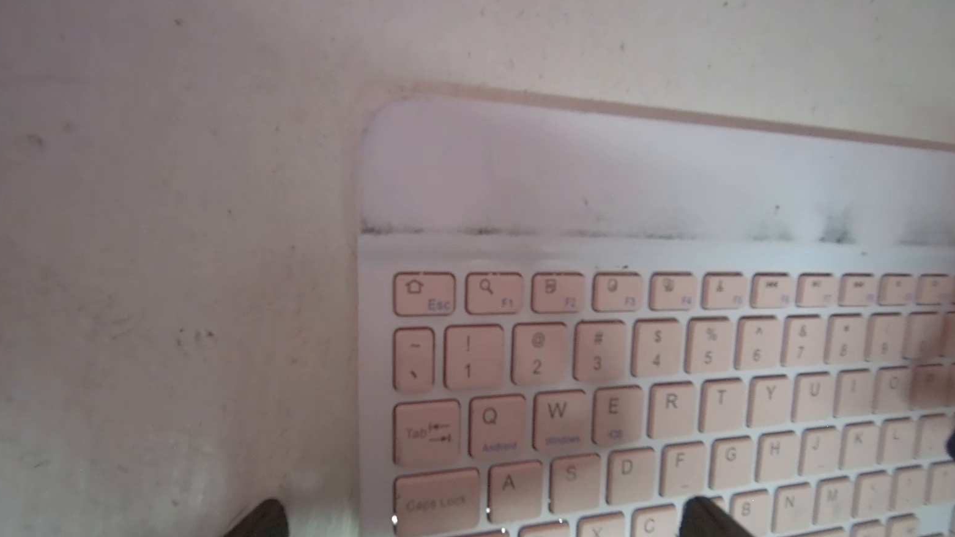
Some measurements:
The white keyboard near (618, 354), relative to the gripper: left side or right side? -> Right
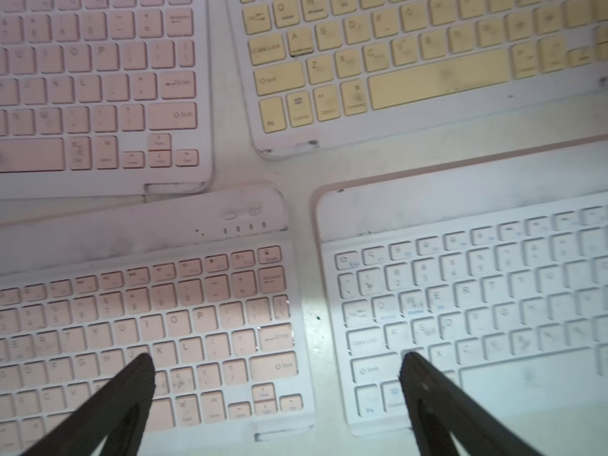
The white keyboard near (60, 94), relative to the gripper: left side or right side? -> Left
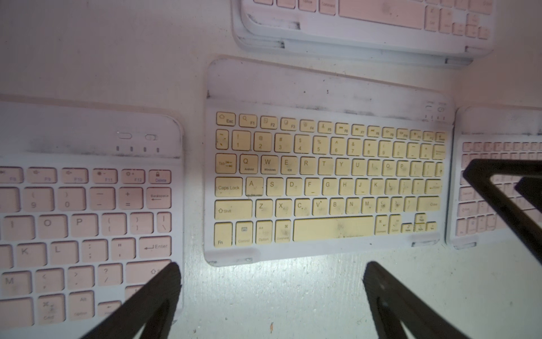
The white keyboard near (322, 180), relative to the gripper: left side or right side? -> Right
